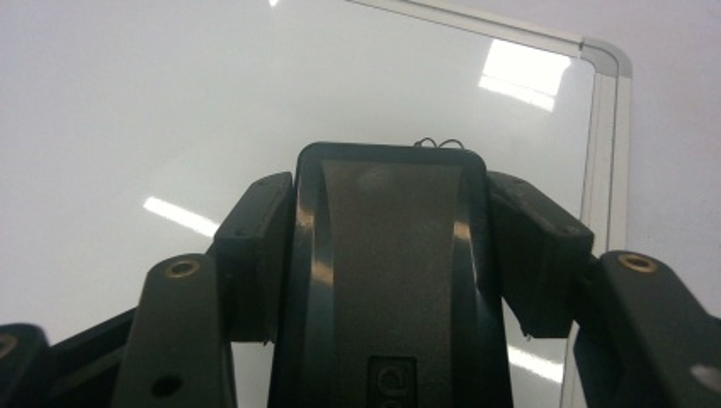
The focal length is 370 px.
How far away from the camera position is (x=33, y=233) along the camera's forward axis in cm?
14.6

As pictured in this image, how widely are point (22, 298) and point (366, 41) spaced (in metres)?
0.190

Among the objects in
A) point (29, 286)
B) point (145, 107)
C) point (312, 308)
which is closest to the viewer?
point (312, 308)

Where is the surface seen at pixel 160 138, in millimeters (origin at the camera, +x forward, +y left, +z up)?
(171, 92, 30)

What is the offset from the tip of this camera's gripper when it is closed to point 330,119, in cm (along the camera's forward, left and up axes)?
(6.7, 2.3, 4.7)

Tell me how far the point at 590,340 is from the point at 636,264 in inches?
0.66

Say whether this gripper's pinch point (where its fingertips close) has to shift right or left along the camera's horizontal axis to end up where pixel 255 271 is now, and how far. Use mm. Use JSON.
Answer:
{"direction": "left", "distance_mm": 28}

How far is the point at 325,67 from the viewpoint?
195 mm

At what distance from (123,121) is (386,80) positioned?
13.0cm

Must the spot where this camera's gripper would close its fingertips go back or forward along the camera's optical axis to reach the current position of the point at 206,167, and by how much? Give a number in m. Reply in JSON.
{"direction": "forward", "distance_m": 0.052}

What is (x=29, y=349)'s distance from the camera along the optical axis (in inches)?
2.09

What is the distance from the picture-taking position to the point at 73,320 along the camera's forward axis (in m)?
0.131

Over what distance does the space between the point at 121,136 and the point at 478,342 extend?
0.176m

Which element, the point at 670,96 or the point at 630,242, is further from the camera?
the point at 670,96

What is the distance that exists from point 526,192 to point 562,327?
30mm

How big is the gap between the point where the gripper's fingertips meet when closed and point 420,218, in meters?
0.030

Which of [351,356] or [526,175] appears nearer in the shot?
[351,356]

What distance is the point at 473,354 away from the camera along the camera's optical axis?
0.071m

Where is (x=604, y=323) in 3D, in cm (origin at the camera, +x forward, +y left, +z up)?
(6.2, -4.1, -2.0)

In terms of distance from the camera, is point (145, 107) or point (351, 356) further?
point (145, 107)

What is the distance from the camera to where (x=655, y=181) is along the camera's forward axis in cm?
17.1

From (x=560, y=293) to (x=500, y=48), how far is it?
0.168m

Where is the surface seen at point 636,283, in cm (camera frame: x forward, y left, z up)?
(6.2, -4.7, -1.4)

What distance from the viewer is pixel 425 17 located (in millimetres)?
207

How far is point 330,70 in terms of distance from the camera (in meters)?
0.194

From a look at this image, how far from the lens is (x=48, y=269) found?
139mm

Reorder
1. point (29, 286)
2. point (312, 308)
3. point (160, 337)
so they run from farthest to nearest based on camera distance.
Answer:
point (29, 286)
point (312, 308)
point (160, 337)
